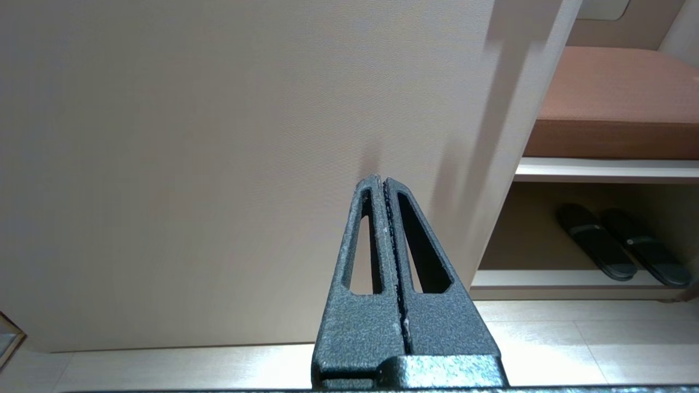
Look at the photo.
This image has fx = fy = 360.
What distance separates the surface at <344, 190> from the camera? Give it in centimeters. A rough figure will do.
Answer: Somewhere near 56 centimeters.
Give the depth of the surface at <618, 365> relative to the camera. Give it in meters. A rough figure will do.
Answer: Close to 0.85 meters.
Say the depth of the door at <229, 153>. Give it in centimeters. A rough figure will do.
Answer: It's 51 centimeters away.
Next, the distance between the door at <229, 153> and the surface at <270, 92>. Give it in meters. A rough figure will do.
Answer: 0.11 meters
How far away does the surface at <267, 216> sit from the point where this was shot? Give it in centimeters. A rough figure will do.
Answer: About 59 centimeters.
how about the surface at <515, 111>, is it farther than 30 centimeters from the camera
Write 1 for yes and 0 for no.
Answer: 1
